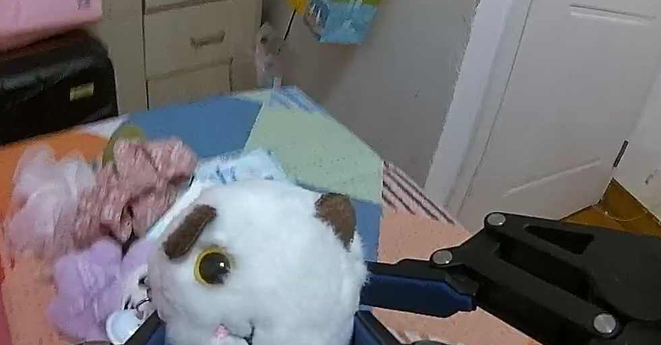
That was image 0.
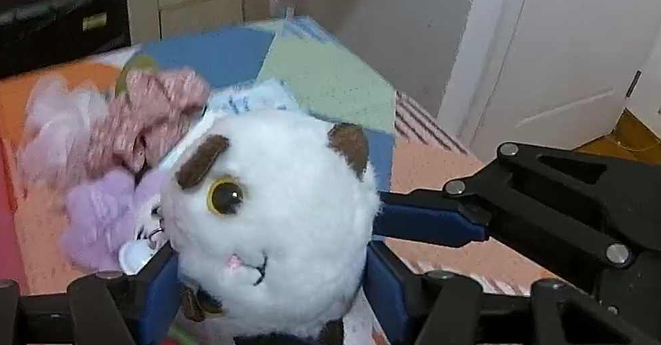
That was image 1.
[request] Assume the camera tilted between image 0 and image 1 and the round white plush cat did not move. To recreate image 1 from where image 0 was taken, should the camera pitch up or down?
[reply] down
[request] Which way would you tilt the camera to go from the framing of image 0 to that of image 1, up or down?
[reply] down
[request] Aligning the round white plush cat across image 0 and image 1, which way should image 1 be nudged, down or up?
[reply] down
